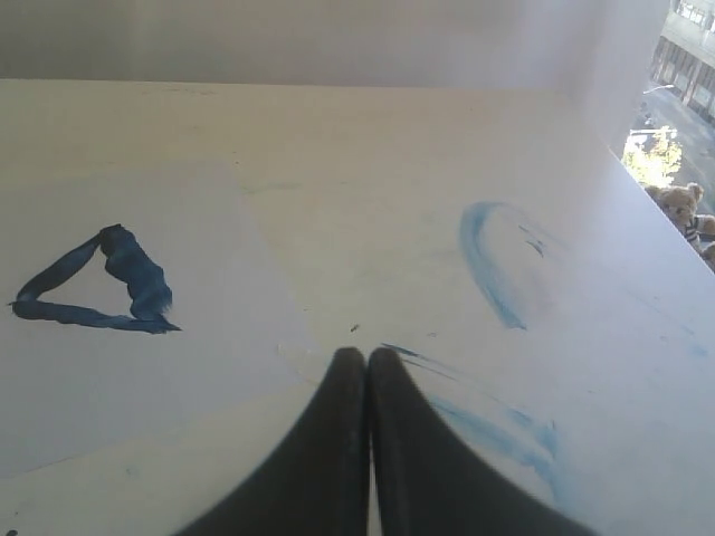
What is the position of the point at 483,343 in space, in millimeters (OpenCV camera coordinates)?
(81, 63, 351)

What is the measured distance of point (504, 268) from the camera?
413mm

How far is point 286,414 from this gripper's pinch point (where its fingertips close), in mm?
197

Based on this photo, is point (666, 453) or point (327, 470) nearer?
point (327, 470)

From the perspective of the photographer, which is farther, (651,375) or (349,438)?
(651,375)

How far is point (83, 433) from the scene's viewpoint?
0.953 feet

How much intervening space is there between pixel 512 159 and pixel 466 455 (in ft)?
1.68

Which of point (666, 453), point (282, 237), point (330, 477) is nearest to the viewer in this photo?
point (330, 477)

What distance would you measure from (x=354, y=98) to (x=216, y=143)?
19.5 centimetres

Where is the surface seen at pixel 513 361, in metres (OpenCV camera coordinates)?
(0.097, 0.072, 0.340)

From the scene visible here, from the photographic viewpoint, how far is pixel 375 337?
35.1cm

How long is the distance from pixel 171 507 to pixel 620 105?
2.532 ft

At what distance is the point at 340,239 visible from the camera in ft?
1.43

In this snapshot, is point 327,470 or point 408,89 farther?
point 408,89

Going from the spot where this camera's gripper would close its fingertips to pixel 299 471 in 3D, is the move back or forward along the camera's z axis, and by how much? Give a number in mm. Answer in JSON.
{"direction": "back", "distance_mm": 45}

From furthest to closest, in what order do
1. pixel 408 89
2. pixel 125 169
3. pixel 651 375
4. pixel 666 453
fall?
1. pixel 408 89
2. pixel 125 169
3. pixel 651 375
4. pixel 666 453

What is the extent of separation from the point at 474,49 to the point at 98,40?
19.93 inches

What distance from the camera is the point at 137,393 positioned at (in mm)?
312

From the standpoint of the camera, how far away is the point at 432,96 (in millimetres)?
693

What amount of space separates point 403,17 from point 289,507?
2.453 ft

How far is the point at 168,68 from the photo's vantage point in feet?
2.52

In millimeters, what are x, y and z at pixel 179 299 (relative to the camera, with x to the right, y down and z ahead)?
(-120, 38, 374)

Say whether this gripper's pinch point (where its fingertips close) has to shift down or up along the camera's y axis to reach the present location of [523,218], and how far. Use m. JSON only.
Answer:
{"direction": "up", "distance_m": 0.055}

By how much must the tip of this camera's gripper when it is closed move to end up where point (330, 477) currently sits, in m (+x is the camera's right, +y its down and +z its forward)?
(-0.005, -0.003, -0.047)

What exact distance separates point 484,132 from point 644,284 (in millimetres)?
262

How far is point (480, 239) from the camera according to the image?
1.451 feet

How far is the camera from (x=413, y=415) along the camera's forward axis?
0.295 feet
